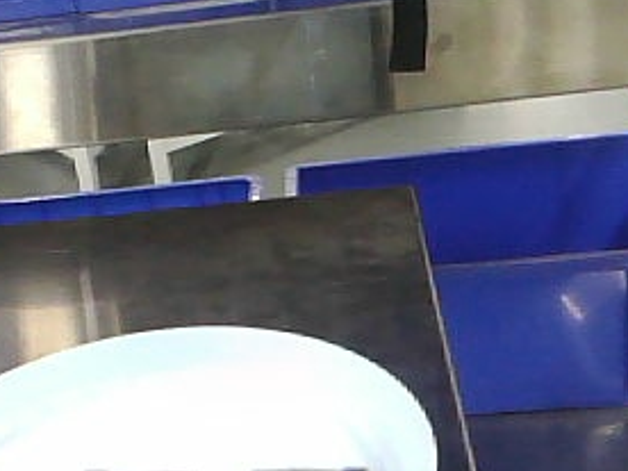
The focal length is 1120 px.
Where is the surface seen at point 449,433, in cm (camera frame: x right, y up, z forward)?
(4.5, -6.7, 38.7)

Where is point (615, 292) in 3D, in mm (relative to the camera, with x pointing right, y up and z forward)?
(289, -55, 1128)

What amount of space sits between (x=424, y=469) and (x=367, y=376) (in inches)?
2.22

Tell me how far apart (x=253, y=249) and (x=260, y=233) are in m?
0.019

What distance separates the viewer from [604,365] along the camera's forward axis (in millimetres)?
1165

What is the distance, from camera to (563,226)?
131.9 centimetres

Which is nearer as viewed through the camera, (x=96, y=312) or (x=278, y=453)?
(x=278, y=453)

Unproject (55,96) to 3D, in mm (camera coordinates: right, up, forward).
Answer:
(-131, 71, 571)

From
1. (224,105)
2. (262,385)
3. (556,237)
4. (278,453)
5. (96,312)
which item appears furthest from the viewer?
(556,237)

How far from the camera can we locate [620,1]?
547 millimetres

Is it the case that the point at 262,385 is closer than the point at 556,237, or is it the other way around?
the point at 262,385

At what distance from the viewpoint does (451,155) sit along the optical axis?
51.55 inches

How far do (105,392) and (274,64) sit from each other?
0.204 m

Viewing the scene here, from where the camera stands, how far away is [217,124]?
57.1 centimetres

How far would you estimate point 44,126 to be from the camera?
1.898ft

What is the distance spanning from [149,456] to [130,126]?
0.766ft

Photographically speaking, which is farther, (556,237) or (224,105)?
(556,237)

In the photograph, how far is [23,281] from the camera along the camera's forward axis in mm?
548

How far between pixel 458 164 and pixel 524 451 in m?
0.346

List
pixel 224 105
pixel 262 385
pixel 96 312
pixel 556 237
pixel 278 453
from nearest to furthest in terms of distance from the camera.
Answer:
pixel 278 453, pixel 262 385, pixel 96 312, pixel 224 105, pixel 556 237

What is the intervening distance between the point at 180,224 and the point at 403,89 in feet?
0.450

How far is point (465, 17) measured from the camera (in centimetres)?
54.4

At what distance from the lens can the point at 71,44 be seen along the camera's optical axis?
55.6 cm
